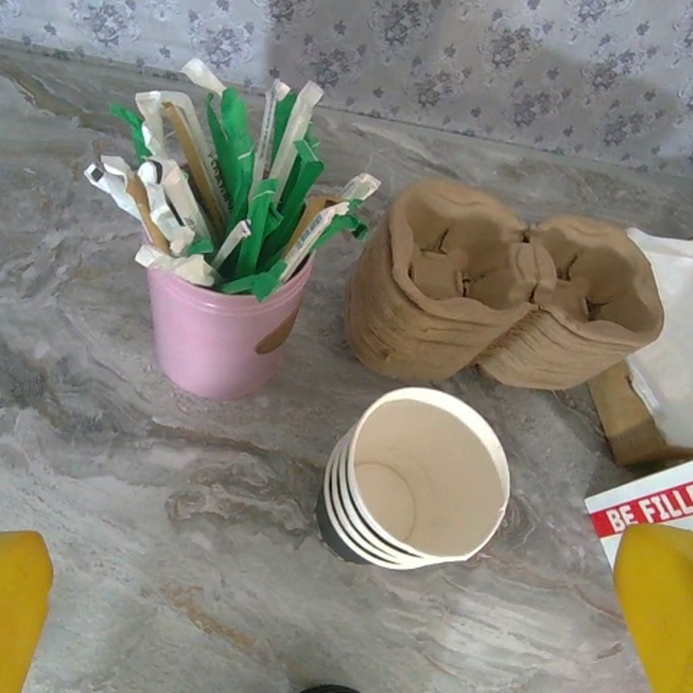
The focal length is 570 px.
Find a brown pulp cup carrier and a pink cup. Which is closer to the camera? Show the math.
Brown pulp cup carrier: at (461, 285), depth ≈ 41.6 cm
Pink cup: at (217, 340), depth ≈ 36.2 cm
Compare the depths: 36.2 < 41.6
Closer to the camera: pink cup
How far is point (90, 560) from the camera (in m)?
0.382
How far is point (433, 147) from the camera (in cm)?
62.9
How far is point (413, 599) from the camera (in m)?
0.412
